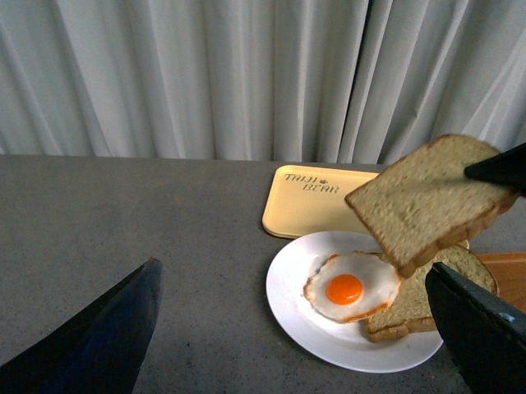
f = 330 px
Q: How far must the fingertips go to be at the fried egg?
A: 299mm away.
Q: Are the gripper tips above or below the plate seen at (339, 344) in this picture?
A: The gripper tips appear above the plate seen at (339, 344) in the picture.
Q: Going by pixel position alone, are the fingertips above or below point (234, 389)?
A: The fingertips appear above point (234, 389) in the picture.
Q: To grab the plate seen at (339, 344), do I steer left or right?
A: right
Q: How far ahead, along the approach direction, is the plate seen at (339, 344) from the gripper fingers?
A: The plate seen at (339, 344) is 140mm ahead.
